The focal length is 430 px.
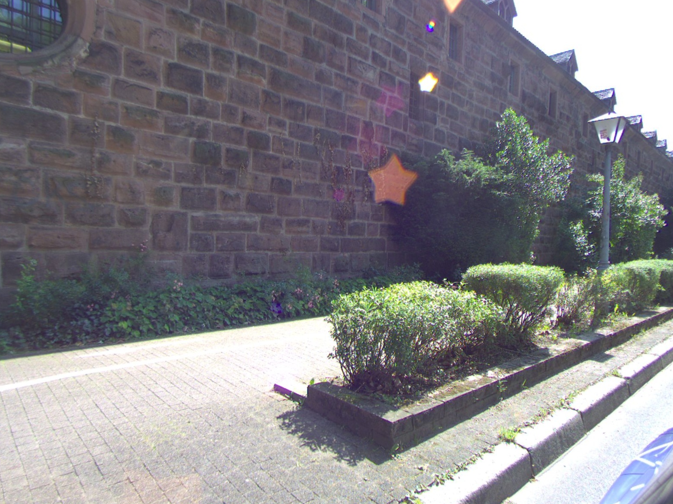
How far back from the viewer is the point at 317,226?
9.54 m

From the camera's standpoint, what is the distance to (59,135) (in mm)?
5910

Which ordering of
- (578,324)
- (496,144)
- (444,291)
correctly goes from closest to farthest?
(444,291) < (578,324) < (496,144)

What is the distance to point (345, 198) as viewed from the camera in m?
10.2

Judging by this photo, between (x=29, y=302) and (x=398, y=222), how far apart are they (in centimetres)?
869

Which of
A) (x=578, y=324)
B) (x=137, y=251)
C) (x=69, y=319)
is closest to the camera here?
(x=69, y=319)

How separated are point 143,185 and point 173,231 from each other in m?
0.88

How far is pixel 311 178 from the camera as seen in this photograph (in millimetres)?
9410

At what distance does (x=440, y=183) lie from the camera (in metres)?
10.8

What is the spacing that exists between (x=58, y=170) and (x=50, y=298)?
208 cm

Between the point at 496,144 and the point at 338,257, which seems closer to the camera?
the point at 338,257

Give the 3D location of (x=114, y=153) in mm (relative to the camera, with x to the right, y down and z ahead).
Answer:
(-3481, -1485, 6455)

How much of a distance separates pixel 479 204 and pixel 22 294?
10332mm

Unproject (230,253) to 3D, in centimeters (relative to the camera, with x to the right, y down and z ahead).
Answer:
(-202, 3, 803)

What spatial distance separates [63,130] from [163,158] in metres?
1.53

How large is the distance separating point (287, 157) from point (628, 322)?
21.2ft

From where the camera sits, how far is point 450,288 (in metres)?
4.13

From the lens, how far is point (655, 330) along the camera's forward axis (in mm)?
7150

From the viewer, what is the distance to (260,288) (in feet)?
23.3

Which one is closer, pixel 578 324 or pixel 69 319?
pixel 69 319

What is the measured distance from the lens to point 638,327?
6793 millimetres

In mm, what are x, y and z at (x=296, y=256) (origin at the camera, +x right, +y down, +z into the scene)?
(-839, 90, 8917)

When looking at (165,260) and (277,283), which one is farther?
(277,283)
